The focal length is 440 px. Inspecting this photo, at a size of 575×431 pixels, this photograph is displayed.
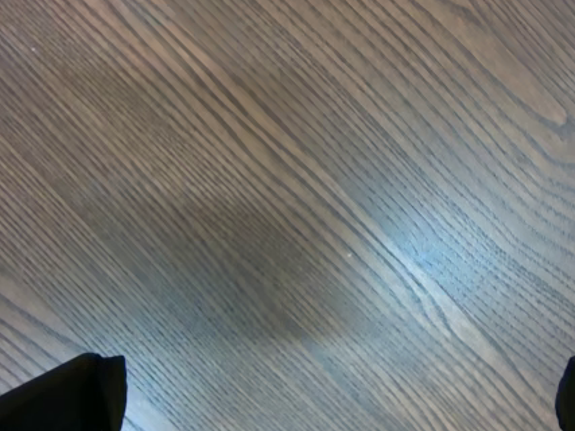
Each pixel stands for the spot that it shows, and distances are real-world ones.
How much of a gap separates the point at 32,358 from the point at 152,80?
167 millimetres

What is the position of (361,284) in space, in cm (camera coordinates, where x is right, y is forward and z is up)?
(4.2, 24.3, -3.9)

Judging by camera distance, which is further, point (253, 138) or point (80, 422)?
point (253, 138)

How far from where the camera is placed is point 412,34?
0.24m

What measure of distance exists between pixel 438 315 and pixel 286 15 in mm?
189

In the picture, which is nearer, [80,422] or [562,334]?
[80,422]

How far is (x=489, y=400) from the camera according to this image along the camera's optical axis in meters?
0.24

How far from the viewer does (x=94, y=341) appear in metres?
0.25

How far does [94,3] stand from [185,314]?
17.6 cm

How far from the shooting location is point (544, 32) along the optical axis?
240 millimetres

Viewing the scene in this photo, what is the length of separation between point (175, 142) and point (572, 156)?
0.743 ft

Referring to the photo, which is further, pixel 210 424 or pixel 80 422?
pixel 210 424

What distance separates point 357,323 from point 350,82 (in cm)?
13.5

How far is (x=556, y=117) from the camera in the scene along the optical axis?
240 mm

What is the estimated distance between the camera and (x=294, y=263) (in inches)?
9.62

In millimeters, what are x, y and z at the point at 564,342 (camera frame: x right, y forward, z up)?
(163, 240, -75)

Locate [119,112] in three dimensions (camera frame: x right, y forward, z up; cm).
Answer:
(-9.1, 24.7, 5.6)

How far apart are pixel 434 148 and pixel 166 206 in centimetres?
15.3

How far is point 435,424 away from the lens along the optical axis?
0.24 m

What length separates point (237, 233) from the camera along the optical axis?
9.66 inches

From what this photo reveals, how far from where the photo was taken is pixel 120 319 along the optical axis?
0.811 ft
